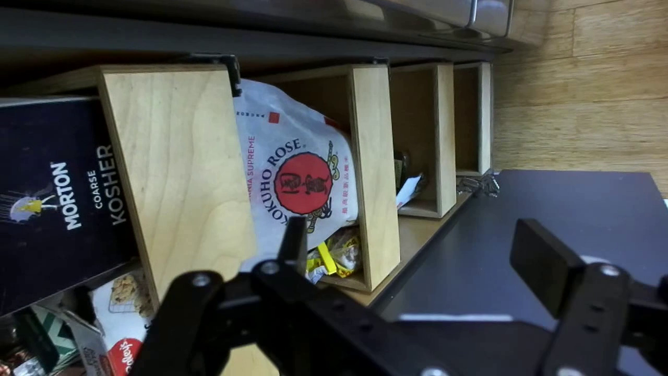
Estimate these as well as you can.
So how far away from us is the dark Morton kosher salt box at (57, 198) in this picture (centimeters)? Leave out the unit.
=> 26.0
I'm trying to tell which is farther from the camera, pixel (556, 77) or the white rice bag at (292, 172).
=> pixel (556, 77)
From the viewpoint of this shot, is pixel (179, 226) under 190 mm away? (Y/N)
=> N
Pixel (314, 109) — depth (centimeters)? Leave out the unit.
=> 54.6
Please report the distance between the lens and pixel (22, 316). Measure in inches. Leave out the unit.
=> 14.0
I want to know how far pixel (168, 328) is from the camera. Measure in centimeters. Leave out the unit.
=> 8.8
